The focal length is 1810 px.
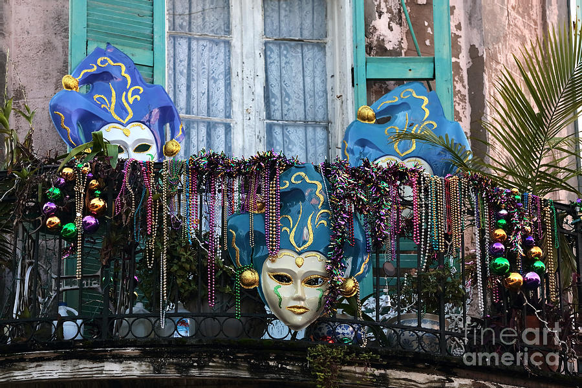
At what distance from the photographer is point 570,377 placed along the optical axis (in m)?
11.3

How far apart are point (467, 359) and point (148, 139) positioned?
258cm

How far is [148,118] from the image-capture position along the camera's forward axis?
11.9m

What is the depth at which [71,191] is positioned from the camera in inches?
425

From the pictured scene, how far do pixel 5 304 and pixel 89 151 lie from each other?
1.07 m

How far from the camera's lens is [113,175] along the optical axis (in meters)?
10.8

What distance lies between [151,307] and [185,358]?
1.90 ft

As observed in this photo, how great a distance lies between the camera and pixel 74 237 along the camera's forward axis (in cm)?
1061

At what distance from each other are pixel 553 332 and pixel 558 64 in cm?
184

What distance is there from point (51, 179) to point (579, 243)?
3.76 m

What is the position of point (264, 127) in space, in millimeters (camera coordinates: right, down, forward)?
(-194, -485, 13092)

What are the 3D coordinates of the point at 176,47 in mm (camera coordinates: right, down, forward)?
(-831, -1067, 13163)

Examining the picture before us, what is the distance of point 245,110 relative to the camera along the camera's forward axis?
13.1 metres

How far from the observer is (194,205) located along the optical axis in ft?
35.5

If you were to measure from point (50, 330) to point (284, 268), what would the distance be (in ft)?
4.70

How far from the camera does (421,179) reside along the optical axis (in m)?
11.1

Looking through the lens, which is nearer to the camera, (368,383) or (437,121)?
(368,383)

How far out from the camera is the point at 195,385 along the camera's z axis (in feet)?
35.8

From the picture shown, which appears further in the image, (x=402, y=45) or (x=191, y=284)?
(x=402, y=45)

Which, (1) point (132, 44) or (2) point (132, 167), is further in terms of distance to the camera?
(1) point (132, 44)

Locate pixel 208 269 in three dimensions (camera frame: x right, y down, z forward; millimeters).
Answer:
(-493, 454, 10806)
